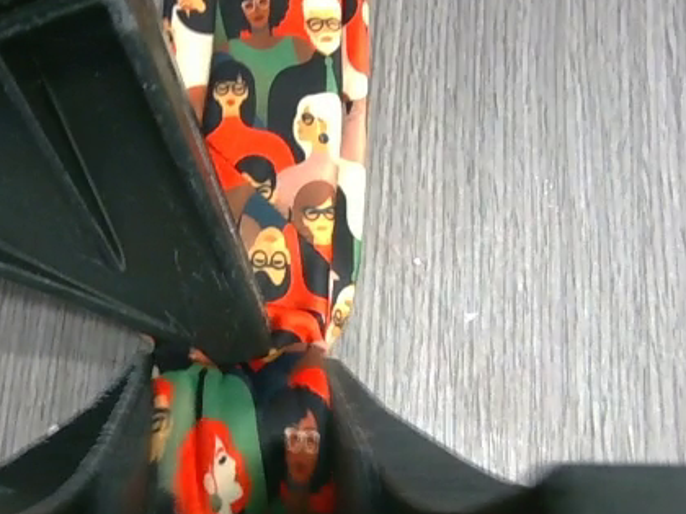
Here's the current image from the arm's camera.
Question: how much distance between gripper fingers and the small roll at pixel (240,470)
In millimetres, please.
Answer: About 35 mm.

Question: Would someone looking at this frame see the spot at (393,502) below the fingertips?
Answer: Yes.

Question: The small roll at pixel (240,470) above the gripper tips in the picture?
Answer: No.

